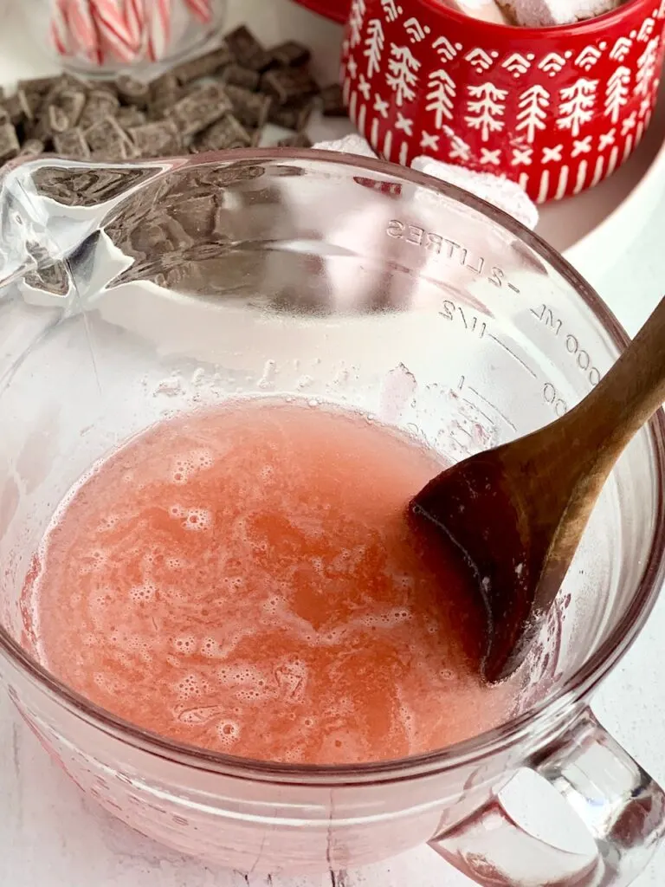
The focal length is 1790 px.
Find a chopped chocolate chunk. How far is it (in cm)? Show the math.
Location: (200, 108)
Endpoints: (177, 125), (224, 91)
Span in the image = √((224 − 177)² + (125 − 91)²) = 58 px
Physical span ≈ 2.0 cm
Distance from the camera = focal length × physical span ÷ span in the image = 1790 × 2.0 ÷ 58 = 61.7 cm
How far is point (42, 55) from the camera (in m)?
0.639
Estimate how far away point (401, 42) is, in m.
0.550
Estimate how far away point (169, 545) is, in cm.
48.3
